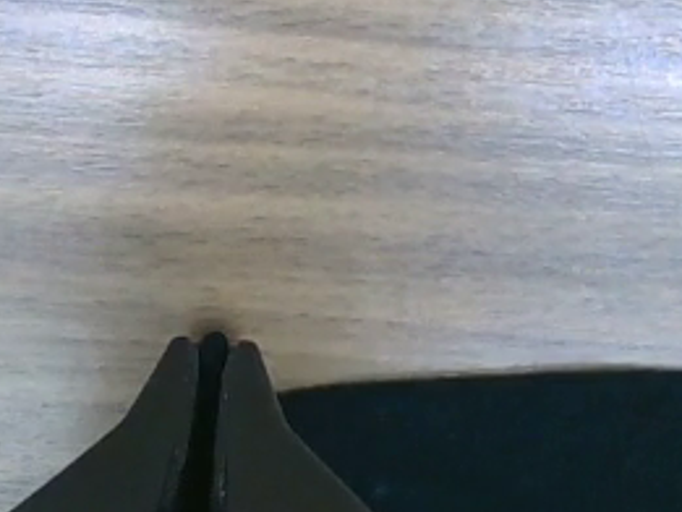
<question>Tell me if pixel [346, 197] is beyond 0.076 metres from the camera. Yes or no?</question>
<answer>yes</answer>
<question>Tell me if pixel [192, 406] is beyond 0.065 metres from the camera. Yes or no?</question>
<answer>yes</answer>
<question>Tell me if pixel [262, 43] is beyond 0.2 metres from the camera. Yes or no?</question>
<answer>no</answer>
